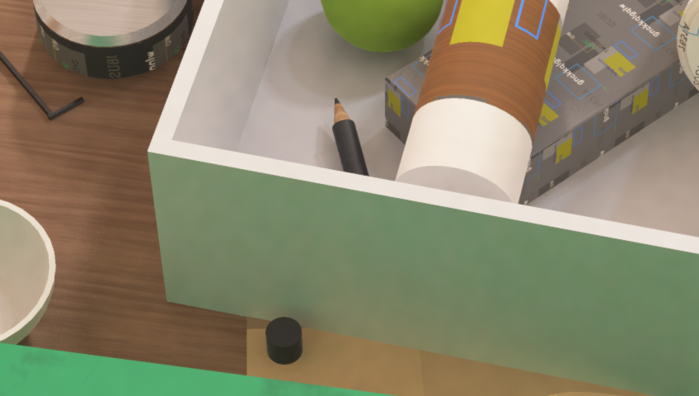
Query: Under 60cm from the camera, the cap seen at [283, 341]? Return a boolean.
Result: false
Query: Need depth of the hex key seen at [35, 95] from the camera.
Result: Close to 131cm.
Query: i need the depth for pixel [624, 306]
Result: 114cm or so.
